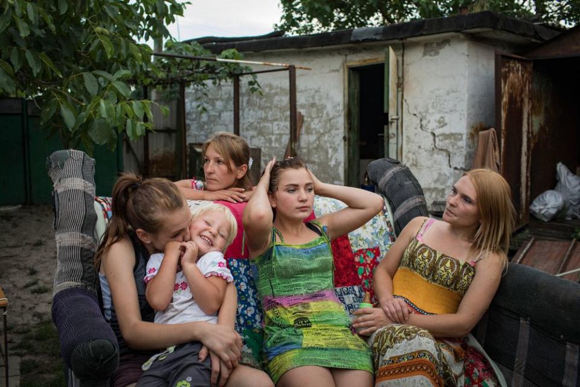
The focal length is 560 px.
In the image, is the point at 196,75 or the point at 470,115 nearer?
the point at 470,115

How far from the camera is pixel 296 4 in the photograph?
11391 mm

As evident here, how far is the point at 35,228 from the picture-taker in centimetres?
760

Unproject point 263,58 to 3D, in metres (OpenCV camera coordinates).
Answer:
(-0.42, -2.09, 8.62)

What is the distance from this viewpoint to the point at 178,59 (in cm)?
830

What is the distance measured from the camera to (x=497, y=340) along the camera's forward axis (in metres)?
2.38

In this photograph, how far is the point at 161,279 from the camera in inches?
81.9

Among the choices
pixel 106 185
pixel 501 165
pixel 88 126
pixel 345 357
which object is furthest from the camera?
pixel 106 185

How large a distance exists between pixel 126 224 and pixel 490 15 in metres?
5.16

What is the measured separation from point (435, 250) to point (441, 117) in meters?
4.59

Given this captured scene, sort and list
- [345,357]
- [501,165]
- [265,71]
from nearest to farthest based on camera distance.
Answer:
[345,357]
[501,165]
[265,71]

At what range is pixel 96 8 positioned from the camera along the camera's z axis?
120 inches

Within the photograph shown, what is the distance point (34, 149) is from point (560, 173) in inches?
318

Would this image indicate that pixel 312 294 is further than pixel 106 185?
No

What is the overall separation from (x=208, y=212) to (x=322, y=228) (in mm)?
596

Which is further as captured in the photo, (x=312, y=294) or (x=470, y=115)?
(x=470, y=115)

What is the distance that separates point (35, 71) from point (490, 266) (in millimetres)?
2413

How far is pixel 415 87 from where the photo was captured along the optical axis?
702cm

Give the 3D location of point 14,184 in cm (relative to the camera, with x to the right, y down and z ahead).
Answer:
(-444, -14, 895)

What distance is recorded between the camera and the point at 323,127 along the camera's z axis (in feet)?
26.5

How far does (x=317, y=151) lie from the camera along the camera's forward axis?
8.16 metres

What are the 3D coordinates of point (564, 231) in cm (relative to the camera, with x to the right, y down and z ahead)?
(330, 46, 668)

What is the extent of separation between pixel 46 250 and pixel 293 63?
13.9 feet
